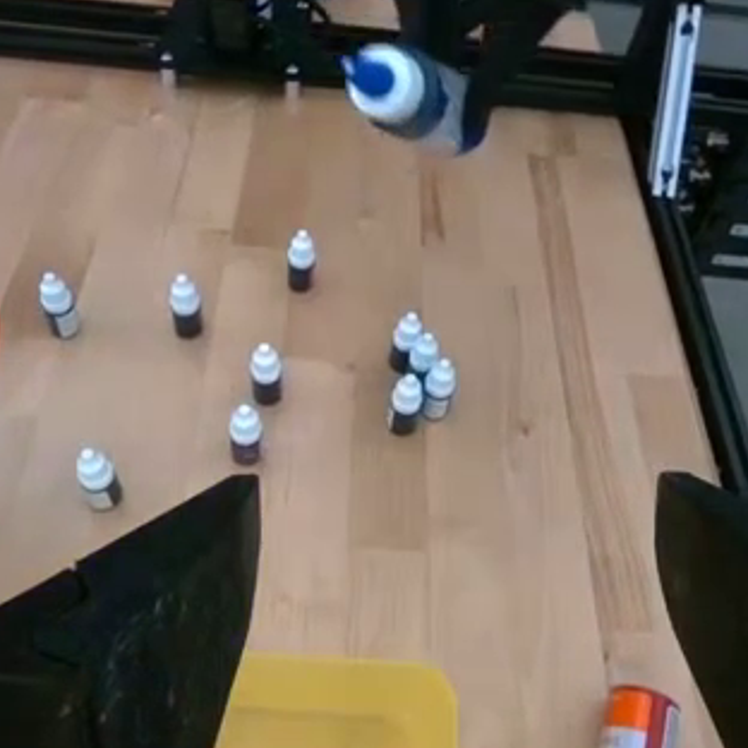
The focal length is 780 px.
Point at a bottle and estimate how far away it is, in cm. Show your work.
Location: (408, 87)
Edges: (394, 132), (430, 59)
Size in pixels = √((430 − 394)² + (132 − 59)²) = 81 px
True size ≈ 3.6 cm
Depth = focal length × true size ÷ size in pixels = 780 × 3.6 ÷ 81 = 34.7 cm
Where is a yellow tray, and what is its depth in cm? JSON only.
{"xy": [339, 732], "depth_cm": 38.0}
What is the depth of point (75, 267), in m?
0.537
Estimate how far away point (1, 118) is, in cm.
62.1
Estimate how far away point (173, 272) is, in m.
0.544
